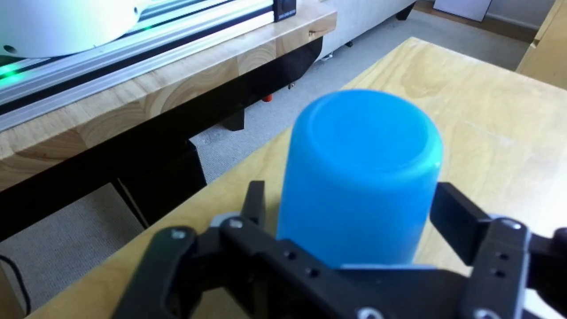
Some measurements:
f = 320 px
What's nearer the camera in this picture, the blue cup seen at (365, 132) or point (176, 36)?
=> The blue cup seen at (365, 132)
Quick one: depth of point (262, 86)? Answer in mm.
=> 454 mm
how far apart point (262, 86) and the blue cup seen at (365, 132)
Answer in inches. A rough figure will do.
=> 14 in
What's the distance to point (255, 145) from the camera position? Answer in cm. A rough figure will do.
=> 135 cm
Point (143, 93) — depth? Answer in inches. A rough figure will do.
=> 13 in
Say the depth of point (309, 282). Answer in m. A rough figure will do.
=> 0.08 m
